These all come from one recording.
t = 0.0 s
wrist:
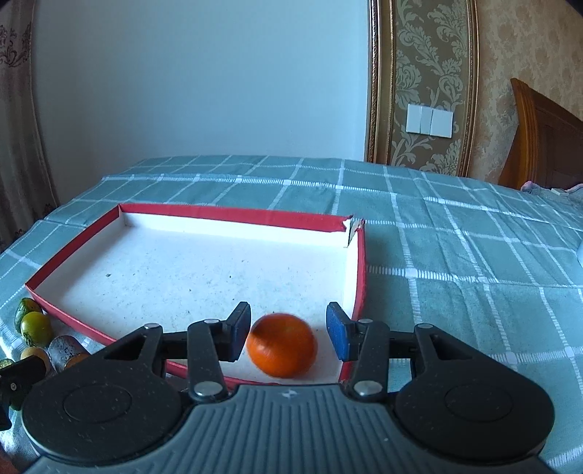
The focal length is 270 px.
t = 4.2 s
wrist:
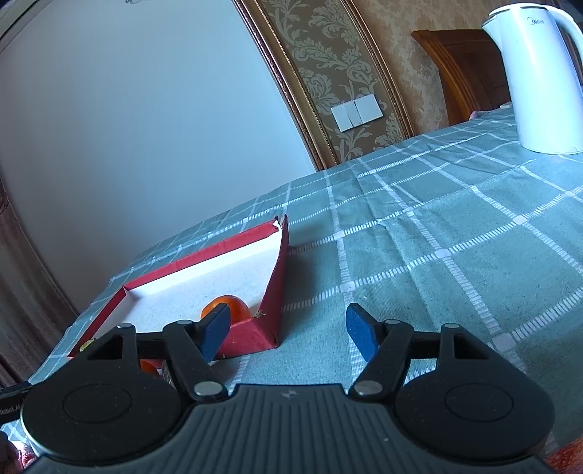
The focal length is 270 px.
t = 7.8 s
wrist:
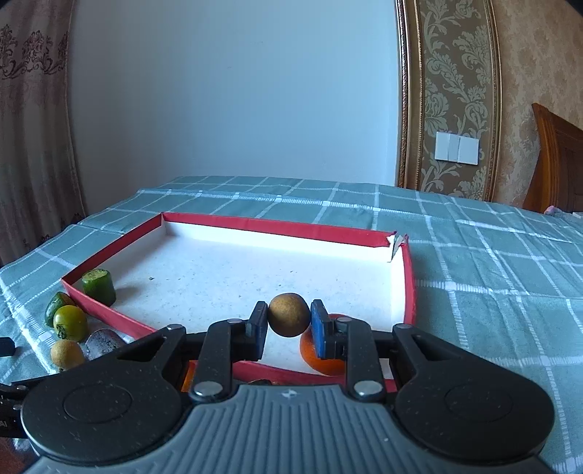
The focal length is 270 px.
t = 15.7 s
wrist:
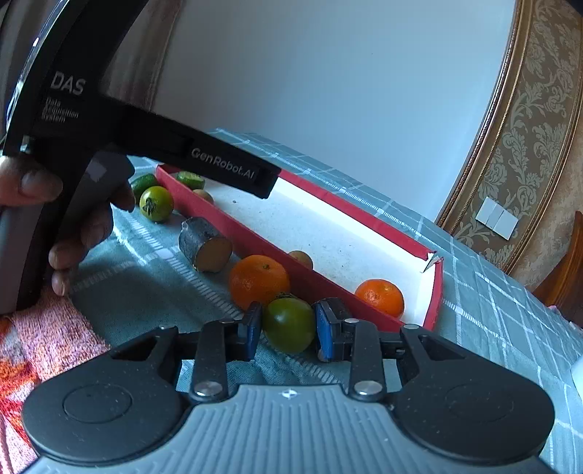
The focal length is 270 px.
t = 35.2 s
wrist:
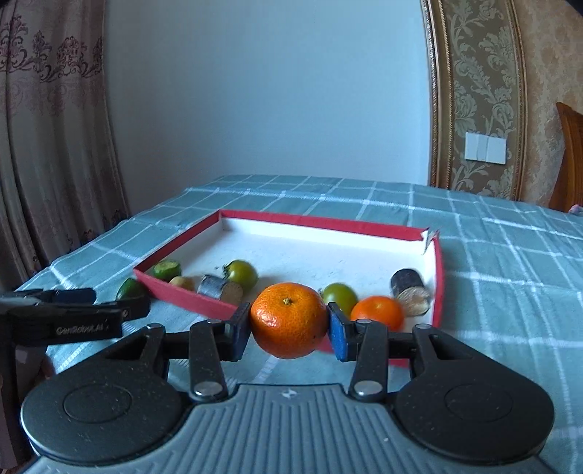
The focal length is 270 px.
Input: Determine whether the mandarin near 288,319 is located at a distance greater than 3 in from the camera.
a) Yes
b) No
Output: a
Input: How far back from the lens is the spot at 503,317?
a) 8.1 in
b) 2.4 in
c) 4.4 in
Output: a
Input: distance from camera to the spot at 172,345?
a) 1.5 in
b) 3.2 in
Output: b
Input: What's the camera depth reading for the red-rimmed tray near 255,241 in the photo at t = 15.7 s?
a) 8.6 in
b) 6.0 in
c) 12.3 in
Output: a
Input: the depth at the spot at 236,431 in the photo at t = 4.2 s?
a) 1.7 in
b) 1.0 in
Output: a
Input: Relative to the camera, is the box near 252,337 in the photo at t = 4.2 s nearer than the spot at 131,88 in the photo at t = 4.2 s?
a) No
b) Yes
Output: b
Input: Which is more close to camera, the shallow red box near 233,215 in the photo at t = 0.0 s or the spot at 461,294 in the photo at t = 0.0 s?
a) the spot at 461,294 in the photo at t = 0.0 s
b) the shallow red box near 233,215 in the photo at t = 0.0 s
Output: a
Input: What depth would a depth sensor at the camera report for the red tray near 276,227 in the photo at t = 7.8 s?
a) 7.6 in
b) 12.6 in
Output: b
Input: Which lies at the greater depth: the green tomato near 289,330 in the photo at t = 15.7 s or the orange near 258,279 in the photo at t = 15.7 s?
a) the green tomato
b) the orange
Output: b
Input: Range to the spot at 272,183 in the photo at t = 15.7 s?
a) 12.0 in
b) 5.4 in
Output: b
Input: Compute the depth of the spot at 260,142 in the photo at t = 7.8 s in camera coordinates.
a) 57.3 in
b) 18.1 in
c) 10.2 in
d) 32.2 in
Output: d
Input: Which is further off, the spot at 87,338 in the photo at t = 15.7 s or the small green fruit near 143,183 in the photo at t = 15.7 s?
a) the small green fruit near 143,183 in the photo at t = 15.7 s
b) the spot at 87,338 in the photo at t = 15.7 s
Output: a
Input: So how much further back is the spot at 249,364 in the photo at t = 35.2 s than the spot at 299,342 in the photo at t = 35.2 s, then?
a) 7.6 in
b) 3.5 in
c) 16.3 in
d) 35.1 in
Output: b
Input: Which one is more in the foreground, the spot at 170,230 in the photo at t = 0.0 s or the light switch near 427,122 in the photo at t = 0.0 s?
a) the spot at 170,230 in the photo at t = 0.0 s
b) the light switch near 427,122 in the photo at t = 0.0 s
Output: a
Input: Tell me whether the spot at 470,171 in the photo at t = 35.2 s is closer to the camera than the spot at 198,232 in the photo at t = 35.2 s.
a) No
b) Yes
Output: a
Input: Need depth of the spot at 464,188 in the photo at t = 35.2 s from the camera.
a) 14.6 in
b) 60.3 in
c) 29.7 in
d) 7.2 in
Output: c
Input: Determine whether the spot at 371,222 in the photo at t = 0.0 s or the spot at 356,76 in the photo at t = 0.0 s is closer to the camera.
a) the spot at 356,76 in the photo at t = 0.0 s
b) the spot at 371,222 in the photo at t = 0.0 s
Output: b
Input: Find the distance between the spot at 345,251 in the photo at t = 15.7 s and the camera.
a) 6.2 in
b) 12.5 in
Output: b
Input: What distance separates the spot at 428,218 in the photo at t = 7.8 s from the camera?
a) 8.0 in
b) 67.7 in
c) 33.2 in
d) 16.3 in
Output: d
